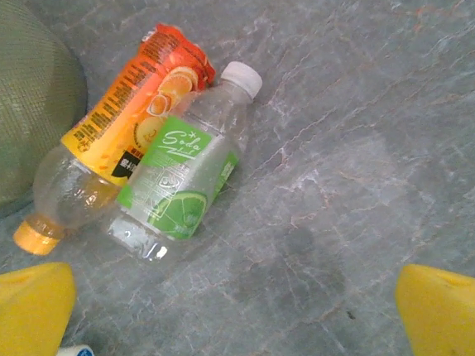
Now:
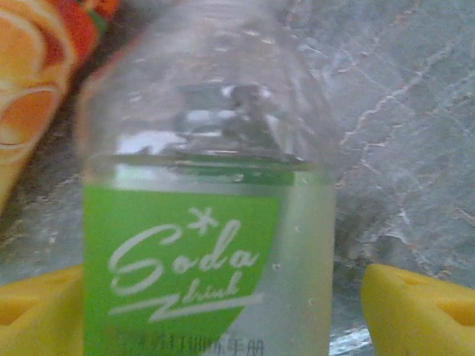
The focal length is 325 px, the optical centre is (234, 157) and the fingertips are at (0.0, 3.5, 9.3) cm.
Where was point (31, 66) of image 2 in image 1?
[186, 91]
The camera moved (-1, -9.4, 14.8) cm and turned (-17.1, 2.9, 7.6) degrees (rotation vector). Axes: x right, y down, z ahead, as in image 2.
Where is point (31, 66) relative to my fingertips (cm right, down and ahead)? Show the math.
Match in image 1: (186, 91)
Lens distortion: small
Without the rotation = (186, 91) rotated by (17.1, -2.9, -7.6) degrees = (146, -12)
Shift in x = 146 - 31 = 115 px
Pixels from centre = 146 - 234 = -88 px
Depth = (focal length * move right - pixels from centre * move ahead) / shift = (325 * (-1) - (-88) * 14.8) / 115 = (-325 - (-1302.4)) / 115 = 977.4 / 115 = 8.5 cm
Right of the camera = (x - centre x) * depth / focal length = (31 - 234) * 8.5 / 325 = -5.3 cm
Down from the camera = (y - centre y) * depth / focal length = (66 - 157) * 8.5 / 325 = -2.4 cm
From the fingertips = (right, down, depth) - fingertips = (-5.3, -2.4, 8.5) - (0.0, 3.5, 9.3) = (-5.3, -5.9, -0.8) cm
Would the fingertips close on that exact spot? no
